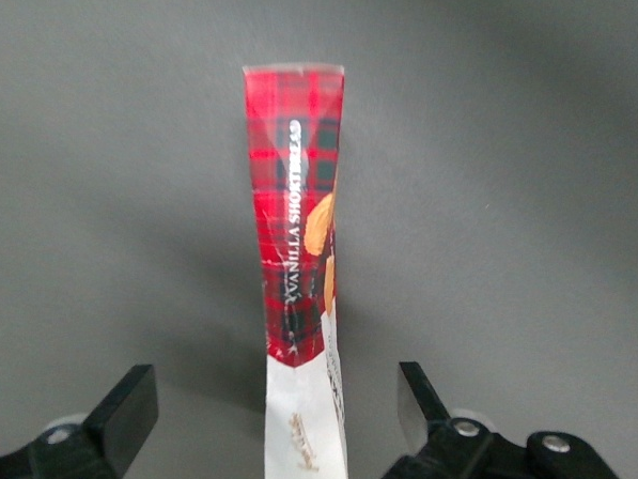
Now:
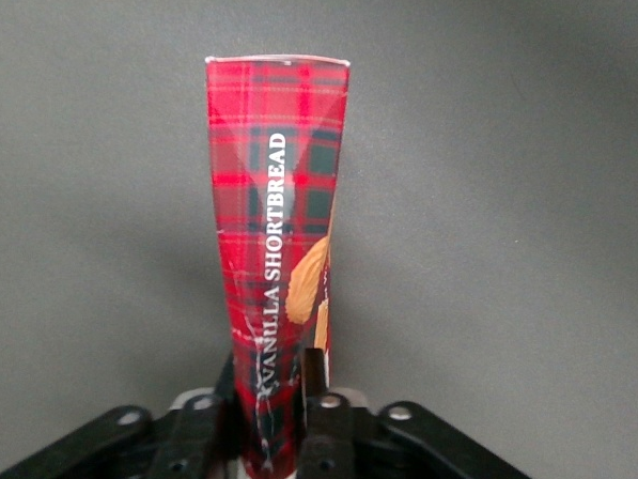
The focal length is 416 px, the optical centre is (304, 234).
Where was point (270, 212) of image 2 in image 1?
[292, 176]
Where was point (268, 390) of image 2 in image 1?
[293, 298]
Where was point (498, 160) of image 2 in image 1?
[471, 140]
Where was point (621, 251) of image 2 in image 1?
[574, 212]
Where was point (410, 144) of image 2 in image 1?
[398, 128]
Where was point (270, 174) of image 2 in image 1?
[291, 150]
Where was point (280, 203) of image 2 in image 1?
[298, 170]
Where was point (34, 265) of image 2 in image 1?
[94, 235]
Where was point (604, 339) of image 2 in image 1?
[561, 285]
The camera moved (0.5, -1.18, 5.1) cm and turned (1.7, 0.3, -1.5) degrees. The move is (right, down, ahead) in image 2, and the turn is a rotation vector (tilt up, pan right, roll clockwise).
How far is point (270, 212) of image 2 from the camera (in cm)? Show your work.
Match in image 1: (292, 176)
Lens distortion: small
Without the rotation = (292, 176) rotated by (-1.7, -0.3, 1.5) degrees = (291, 188)
Shift in y = 188 - 212 = -24 px
Pixels from centre = 188 - 234 = -46 px
Depth = (focal length · move down - pixels from centre · move ahead) / shift = (416 · (-1.18) - (-46) · 5.1) / (-24) = (-490.88 - (-234.6)) / (-24) = -256.28 / (-24) = 10.7 cm
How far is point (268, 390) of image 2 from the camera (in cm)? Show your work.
Match in image 1: (293, 298)
Lens distortion: small
Without the rotation = (293, 298) rotated by (-1.7, -0.3, 1.5) degrees = (289, 310)
Shift in y = 310 - 390 = -80 px
Pixels from centre = 310 - 234 = 76 px
Depth = (focal length · move down - pixels from centre · move ahead) / shift = (416 · (-1.18) - 76 · 5.1) / (-80) = (-490.88 - 387.6) / (-80) = -878.48 / (-80) = 11.0 cm
